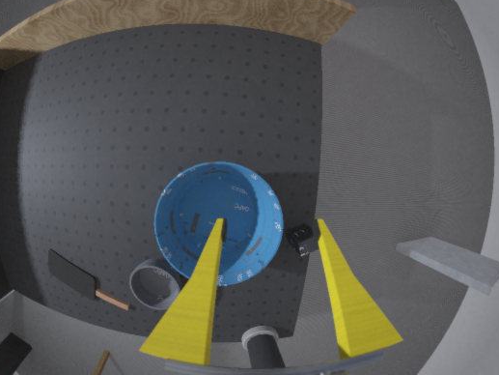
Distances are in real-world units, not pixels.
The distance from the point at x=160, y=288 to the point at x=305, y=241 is 12.0 inches.
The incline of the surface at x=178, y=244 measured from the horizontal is 71 degrees.
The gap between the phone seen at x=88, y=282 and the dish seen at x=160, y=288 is 4.6 inches.
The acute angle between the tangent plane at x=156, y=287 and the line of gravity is 90 degrees.
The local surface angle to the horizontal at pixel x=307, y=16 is 90 degrees.
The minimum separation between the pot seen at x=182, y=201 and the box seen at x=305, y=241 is 1.6 inches.
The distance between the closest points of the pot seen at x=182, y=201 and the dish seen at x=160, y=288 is 2.0 inches.
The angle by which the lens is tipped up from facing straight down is 10 degrees.
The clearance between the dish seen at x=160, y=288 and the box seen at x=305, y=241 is 8.8 inches.
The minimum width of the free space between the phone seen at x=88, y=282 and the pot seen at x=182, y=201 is 9.8 inches.
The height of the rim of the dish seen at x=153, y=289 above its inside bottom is 1.5 inches.
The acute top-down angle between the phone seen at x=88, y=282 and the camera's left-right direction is 22 degrees.
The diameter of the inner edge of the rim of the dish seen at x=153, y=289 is 3.7 inches.
